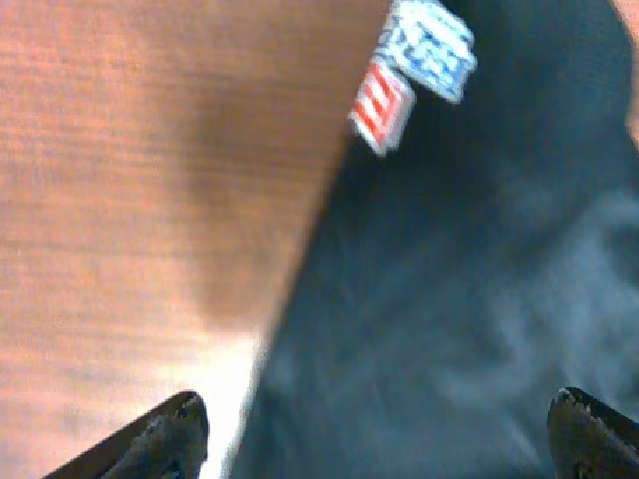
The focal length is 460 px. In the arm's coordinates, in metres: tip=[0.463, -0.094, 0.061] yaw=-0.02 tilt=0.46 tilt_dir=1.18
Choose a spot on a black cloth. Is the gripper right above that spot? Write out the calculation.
Black cloth: pixel (502, 282)
Going straight down, the gripper lands at: (342, 342)
Error right in the picture ≈ 0.061 m
Error up in the picture ≈ 0.020 m
Picture right, in the arm's axes = (cos(yaw), sin(yaw)) = (cos(-0.02), sin(-0.02)) = (1.000, -0.020)
Picture up, in the arm's axes = (-sin(yaw), cos(yaw)) = (0.020, 1.000)
Move = error right × picture right + error up × picture up = 0.061 × (1.000, -0.020) + 0.020 × (0.020, 1.000) = (0.061, 0.019) m
Goal = tip + move = (0.463, -0.094) + (0.061, 0.019) = (0.524, -0.075) m
Distance to move = √(0.061² + 0.019²) = 0.064 m
Lined up (within 0.02 m)? 0.064 ≥ 0.02, so no
